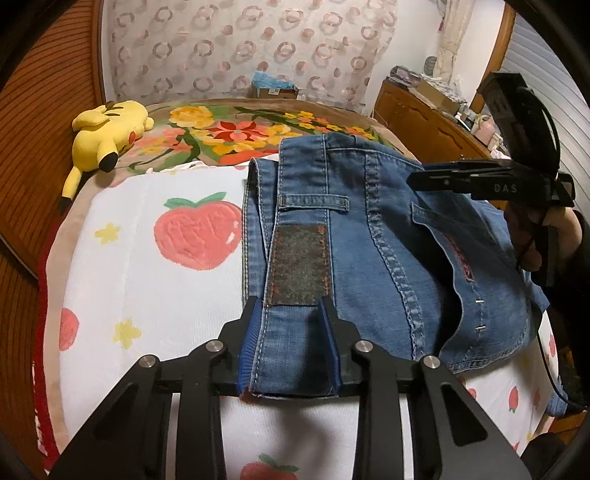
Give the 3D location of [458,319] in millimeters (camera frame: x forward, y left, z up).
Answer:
(114, -111, -46)

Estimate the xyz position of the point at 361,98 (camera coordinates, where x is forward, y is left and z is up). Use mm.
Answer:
(1555, -608, 1268)

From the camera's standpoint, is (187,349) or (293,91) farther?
(293,91)

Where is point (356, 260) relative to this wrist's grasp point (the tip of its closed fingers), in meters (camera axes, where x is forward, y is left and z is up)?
(0.013, -0.043, 0.028)

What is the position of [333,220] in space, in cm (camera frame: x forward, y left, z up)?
(16.3, -3.2, 2.1)

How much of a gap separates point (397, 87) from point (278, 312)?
203.6cm

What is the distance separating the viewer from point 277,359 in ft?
0.34

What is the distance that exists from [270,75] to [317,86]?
1.225ft

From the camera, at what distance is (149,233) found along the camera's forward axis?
0.15 m

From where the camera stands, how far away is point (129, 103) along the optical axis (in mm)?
564

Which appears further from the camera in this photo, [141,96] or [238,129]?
[141,96]

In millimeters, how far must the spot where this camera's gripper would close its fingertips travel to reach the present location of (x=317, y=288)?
21

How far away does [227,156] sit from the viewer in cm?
61.0

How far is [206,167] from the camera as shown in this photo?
0.21 meters

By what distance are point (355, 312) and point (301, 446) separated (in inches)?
3.38

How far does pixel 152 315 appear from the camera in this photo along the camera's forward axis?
122 millimetres

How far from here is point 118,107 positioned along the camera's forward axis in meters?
0.52

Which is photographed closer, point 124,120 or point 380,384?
point 380,384

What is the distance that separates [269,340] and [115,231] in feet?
0.49

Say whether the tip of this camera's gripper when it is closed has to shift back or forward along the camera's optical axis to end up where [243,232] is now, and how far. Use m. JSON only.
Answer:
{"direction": "forward", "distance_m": 0.036}

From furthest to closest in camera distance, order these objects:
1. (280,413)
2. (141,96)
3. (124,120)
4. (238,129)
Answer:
(141,96) → (238,129) → (124,120) → (280,413)

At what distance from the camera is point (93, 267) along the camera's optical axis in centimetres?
12.5

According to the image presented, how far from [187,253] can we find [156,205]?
6.1 cm

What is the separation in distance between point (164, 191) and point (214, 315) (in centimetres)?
12.3

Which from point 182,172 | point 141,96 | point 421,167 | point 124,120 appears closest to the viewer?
point 421,167

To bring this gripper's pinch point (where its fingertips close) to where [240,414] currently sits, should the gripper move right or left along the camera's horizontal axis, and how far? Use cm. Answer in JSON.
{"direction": "left", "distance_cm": 2.6}

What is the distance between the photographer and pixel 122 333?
0.11m
